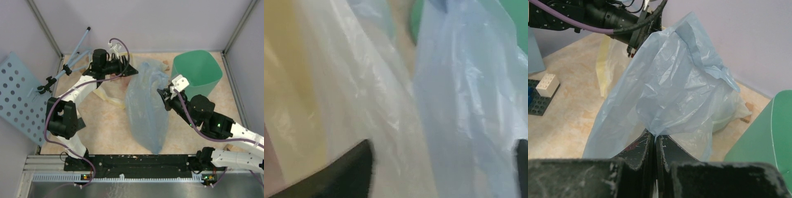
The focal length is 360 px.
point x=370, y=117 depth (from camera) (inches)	5.6
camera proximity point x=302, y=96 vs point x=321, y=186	point x=321, y=186
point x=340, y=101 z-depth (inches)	5.7
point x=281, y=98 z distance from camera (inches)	6.4
